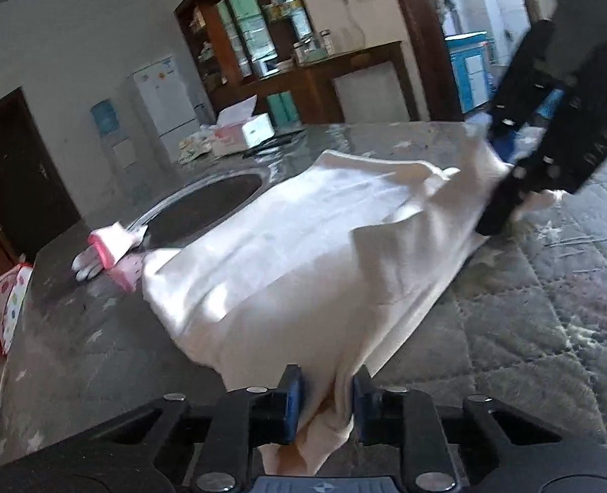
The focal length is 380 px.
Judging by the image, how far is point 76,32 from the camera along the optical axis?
3.285m

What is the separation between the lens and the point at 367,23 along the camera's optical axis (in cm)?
216.5

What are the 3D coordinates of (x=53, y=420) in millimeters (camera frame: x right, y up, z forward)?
(-204, -131, 227)

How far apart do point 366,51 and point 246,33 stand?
2.529 meters

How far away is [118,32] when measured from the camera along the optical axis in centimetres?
356.3

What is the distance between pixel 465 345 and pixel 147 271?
29.6cm

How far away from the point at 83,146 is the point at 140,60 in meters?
1.201

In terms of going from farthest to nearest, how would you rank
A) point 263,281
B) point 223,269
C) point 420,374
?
1. point 223,269
2. point 263,281
3. point 420,374

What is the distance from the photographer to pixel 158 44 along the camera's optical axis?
3.869 meters

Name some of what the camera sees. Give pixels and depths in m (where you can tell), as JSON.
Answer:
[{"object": "cream cloth", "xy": [313, 252]}, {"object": "grey quilted table cover", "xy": [551, 307], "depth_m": 0.167}]

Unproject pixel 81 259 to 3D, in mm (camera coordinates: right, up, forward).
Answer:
(-315, -11, 464)

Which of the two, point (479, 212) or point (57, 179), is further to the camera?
point (57, 179)

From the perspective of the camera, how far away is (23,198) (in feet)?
11.331

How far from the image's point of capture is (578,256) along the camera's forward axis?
0.624ft

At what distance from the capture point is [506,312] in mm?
178

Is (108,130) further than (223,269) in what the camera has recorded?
Yes

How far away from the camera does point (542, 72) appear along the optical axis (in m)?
0.179

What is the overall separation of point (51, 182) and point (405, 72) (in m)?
3.861
